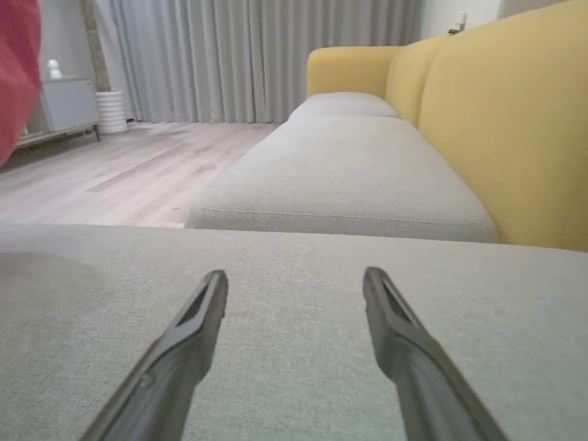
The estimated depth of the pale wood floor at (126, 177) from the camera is 75.9 in.
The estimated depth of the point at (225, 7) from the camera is 131.0 in.
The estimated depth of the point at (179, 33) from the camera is 136.3 in.
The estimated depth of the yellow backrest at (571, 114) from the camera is 19.1 in.
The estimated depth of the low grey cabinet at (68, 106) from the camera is 98.5 in.
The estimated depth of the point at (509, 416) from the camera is 7.1 in.
